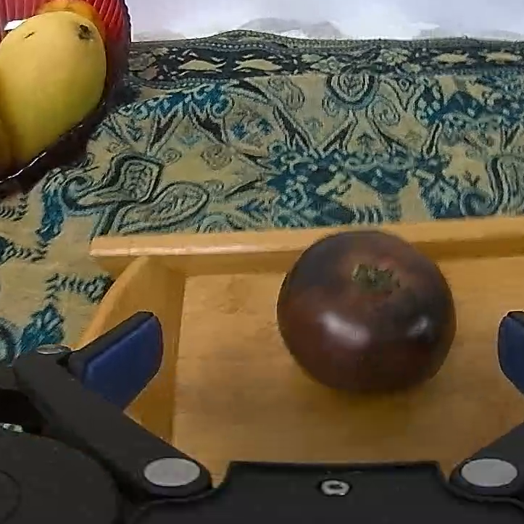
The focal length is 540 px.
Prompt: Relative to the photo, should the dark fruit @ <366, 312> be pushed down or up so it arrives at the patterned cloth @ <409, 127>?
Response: Up.

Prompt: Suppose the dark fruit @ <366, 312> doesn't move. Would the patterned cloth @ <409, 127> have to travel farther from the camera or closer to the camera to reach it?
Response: Closer.

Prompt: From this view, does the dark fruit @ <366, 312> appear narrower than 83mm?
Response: Yes.

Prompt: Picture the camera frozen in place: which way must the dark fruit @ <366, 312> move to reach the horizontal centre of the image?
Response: Left.

